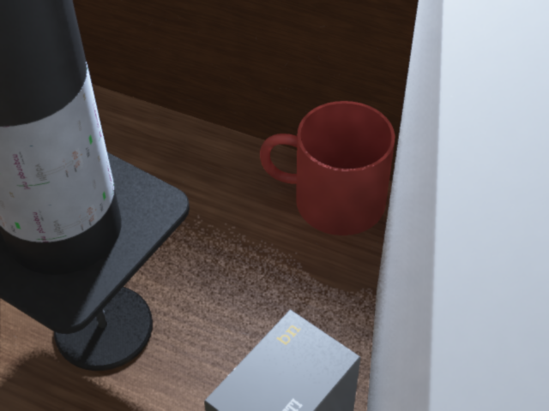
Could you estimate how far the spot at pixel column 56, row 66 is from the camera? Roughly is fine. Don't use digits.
Twenty-one inches.
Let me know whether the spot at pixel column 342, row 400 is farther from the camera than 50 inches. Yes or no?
No.
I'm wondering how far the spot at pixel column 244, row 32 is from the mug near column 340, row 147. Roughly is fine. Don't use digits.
Thirteen inches.
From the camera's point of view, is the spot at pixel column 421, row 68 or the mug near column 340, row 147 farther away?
The mug near column 340, row 147.
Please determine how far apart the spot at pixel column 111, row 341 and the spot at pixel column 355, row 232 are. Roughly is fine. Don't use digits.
Ten inches.
